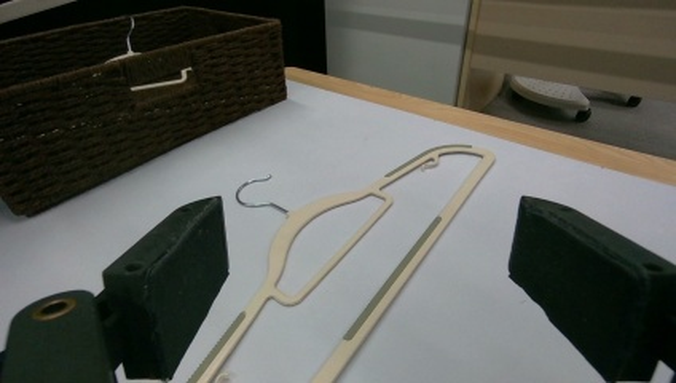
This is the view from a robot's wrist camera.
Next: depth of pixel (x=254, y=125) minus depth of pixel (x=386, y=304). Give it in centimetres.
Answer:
24.5
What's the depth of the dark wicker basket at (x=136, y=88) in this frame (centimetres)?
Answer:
39.9
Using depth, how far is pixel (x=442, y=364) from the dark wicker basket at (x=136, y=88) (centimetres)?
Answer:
41.8
